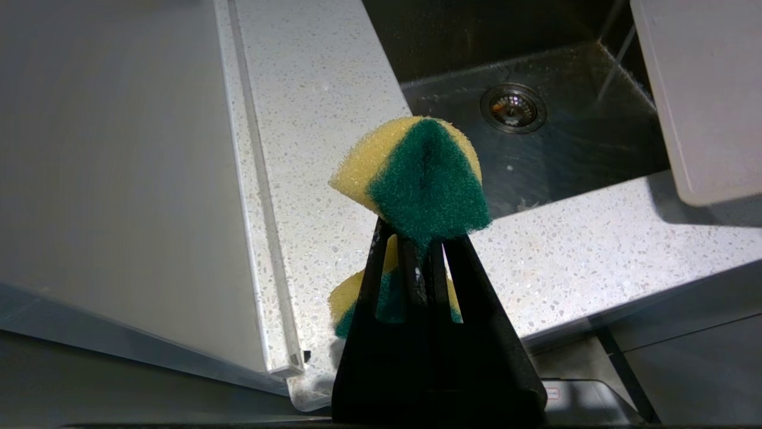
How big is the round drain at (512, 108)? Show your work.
Real span ≈ 11.6 cm
Edge pixels: (481, 108), (545, 108)
Apparent span = 545 - 481 = 64 px
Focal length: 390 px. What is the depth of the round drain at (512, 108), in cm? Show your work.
Depth = focal length * real span / apparent span = 390 * 11.6 / 64 = 70.7 cm
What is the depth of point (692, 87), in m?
0.300
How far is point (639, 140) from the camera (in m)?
0.659
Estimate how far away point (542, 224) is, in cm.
33.0
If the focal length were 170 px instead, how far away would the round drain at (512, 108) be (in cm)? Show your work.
Depth = focal length * real span / apparent span = 170 * 11.6 / 64 = 30.8 cm
